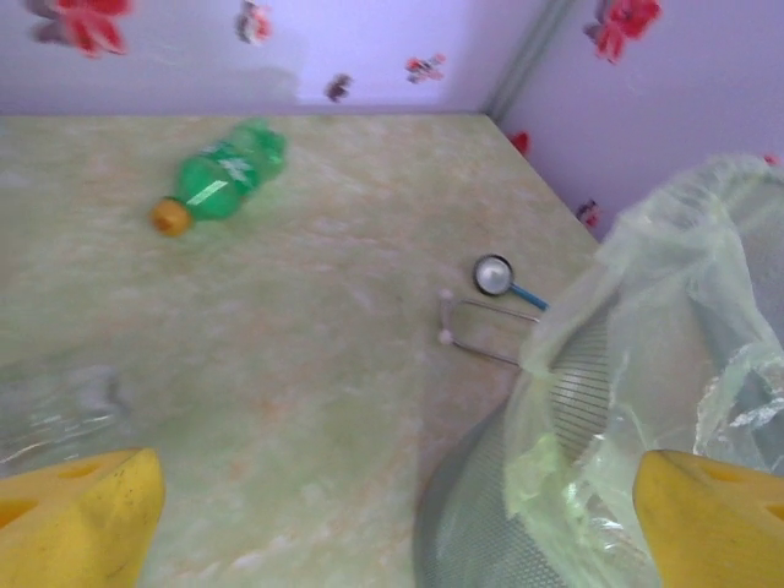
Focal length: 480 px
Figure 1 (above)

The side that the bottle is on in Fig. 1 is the left.
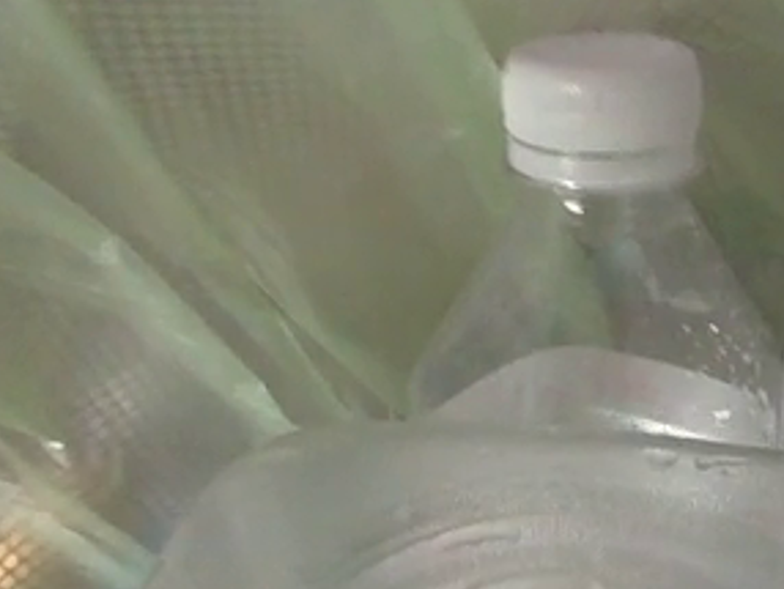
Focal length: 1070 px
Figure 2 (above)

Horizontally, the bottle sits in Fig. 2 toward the right.
